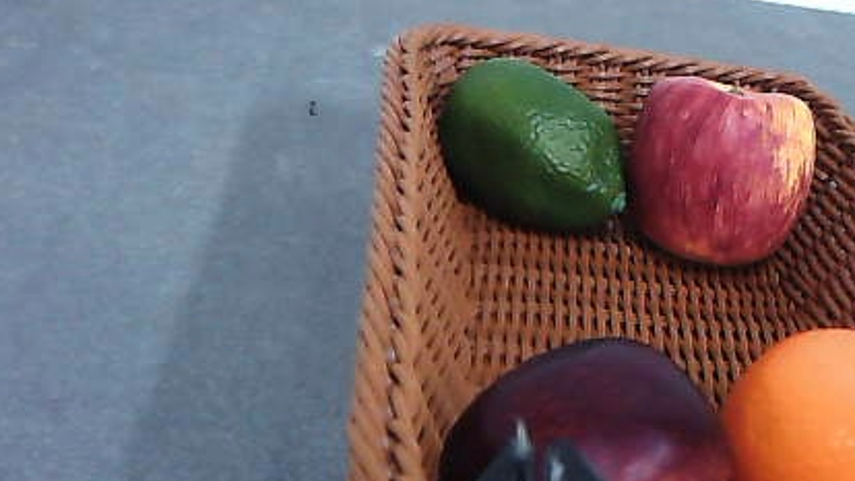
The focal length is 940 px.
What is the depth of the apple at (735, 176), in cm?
35.3
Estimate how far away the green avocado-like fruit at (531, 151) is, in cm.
36.4
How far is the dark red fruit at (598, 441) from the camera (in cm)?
21.8
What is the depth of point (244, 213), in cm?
36.9
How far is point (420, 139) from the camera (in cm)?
32.6
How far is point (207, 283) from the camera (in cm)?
32.8
